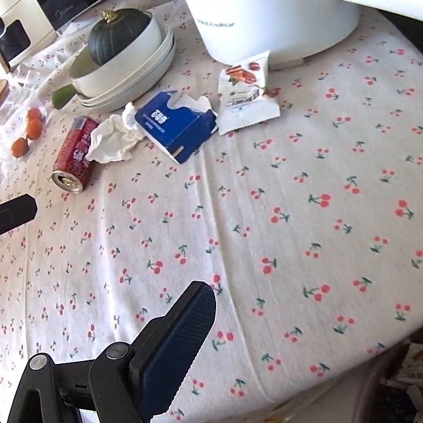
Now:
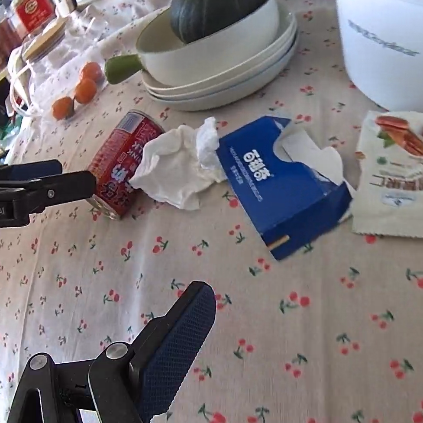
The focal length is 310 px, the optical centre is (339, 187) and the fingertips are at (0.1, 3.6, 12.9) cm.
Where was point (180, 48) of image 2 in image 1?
[99, 68]
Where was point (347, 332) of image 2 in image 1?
[223, 185]
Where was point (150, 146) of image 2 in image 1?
[95, 132]
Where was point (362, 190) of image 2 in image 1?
[221, 111]
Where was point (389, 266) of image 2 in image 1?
[243, 144]
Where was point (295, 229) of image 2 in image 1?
[186, 140]
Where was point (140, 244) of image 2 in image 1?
[99, 195]
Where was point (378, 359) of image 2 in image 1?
[243, 193]
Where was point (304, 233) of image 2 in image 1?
[192, 142]
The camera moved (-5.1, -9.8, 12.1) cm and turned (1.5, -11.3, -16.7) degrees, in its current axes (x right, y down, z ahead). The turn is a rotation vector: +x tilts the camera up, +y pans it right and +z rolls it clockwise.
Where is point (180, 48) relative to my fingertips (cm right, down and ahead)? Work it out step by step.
In image 1: (99, 68)
Lens distortion: too large to triangulate
Depth by eye ≈ 21.8 cm
Right of the camera ≈ -13.4 cm
Down from the camera ≈ -11.8 cm
Offset = (right, down, depth) − fingertips = (-13.4, -11.8, 21.8) − (0.1, 3.6, 12.9) = (-13.5, -15.4, 8.9) cm
Between the fingers? no
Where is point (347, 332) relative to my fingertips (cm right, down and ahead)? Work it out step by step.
In image 1: (223, 185)
Lens distortion: too large to triangulate
Depth by eye ≈ 15.8 cm
Right of the camera ≈ 0.5 cm
Down from the camera ≈ 8.0 cm
Offset = (right, down, depth) − fingertips = (0.5, 8.0, 15.8) − (0.1, 3.6, 12.9) = (0.4, 4.4, 2.9) cm
Between the fingers? no
